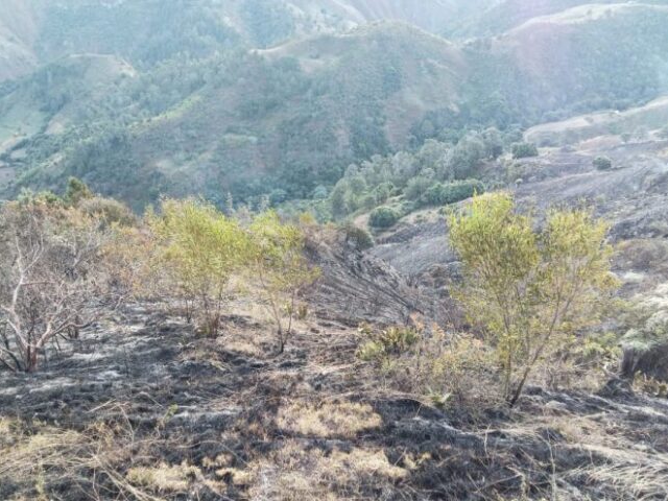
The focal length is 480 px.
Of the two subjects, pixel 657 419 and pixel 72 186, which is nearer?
pixel 657 419

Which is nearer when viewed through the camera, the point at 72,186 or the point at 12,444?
the point at 12,444

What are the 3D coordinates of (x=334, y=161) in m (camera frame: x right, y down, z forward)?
(0.05, -13.54, 73.02)

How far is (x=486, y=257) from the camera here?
7.31 meters

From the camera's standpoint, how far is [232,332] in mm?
10888

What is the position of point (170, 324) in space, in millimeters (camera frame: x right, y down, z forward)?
(-3859, 1735, 11269)

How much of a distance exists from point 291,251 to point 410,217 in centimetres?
3526

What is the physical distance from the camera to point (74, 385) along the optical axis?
8.10m

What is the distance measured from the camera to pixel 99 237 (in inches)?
508

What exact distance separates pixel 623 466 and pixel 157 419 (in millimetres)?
6575

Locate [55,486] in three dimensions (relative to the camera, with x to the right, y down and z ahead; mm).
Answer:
(-3451, 2931, 5884)

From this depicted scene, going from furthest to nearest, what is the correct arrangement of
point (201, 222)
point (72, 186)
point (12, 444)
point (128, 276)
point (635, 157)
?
point (635, 157) > point (72, 186) > point (128, 276) > point (201, 222) > point (12, 444)

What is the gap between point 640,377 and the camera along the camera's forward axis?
1171 cm

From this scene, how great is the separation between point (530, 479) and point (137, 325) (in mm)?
8806

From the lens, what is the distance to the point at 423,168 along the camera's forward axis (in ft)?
184

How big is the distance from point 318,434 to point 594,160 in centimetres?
4762

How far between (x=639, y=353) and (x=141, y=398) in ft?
39.1

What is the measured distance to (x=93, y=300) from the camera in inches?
447

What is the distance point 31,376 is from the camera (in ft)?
27.7

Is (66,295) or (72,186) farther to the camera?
(72,186)

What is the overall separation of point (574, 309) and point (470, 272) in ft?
5.18

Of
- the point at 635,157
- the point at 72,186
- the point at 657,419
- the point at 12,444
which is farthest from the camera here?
the point at 635,157

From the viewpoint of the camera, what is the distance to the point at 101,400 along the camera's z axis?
303 inches
